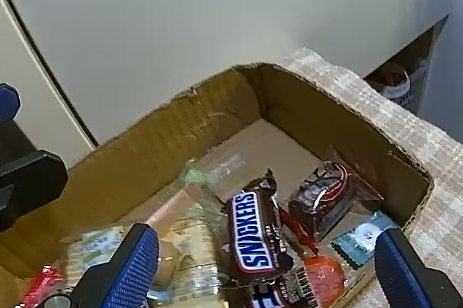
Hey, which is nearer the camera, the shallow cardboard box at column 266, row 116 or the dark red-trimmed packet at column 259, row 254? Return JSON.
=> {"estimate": "dark red-trimmed packet"}
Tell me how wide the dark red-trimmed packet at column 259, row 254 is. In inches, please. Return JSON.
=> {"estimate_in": 1.1}
